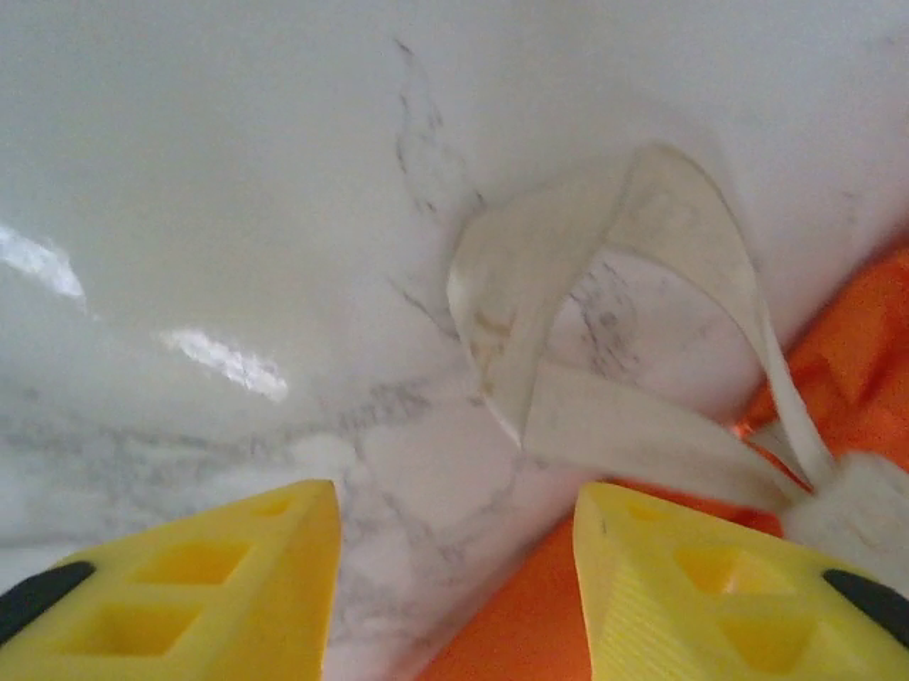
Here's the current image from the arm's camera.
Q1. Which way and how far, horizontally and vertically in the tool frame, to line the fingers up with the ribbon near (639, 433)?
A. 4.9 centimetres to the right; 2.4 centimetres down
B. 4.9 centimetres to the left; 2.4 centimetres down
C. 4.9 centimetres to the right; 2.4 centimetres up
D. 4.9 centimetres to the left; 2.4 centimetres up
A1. A

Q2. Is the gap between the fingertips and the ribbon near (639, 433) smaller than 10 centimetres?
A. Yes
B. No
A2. A

